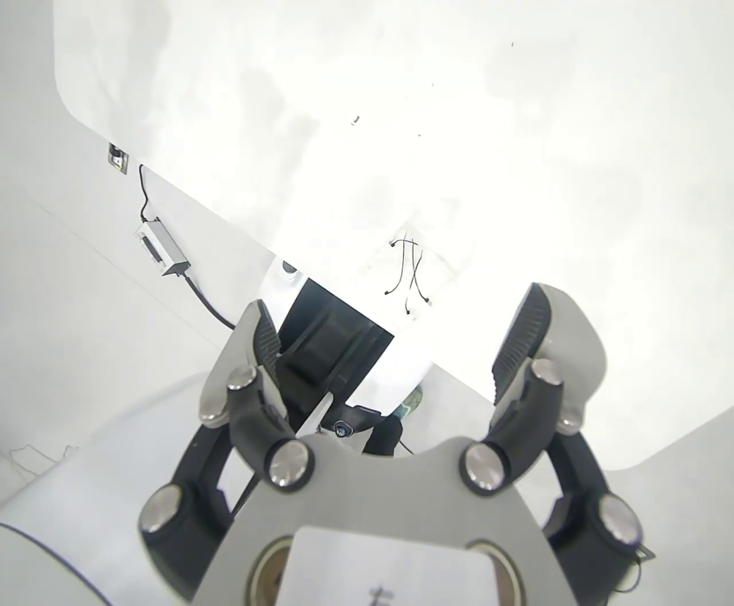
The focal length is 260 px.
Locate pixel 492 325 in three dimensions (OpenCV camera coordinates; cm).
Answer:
(13.0, 5.3, 32.2)

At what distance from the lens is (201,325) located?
4.624ft

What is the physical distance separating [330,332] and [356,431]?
36.2cm

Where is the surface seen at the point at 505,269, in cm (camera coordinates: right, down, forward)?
(13.6, -1.6, 29.9)

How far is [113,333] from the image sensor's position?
5.338 feet

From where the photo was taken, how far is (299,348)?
763 mm

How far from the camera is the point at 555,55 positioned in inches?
9.20

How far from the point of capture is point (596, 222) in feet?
0.857

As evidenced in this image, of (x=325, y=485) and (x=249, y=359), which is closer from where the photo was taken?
(x=325, y=485)

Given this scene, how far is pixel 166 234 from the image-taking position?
1.277 metres

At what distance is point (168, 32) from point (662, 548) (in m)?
2.147

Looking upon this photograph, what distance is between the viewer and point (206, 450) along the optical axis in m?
0.073

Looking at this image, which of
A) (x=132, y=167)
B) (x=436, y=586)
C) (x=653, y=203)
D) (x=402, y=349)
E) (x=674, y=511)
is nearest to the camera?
(x=436, y=586)

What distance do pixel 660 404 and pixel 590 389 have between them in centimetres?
34.3

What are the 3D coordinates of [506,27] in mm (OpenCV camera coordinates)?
(109, -238, 238)

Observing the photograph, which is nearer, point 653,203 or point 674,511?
point 653,203

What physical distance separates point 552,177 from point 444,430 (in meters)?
1.239

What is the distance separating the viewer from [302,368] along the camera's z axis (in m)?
0.738

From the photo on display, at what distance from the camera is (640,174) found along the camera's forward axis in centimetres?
24.1

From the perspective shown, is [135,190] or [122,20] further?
[135,190]

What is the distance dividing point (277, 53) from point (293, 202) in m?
0.166

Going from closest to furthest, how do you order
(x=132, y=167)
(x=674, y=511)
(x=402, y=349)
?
(x=402, y=349) → (x=674, y=511) → (x=132, y=167)

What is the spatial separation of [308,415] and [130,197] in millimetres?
1482
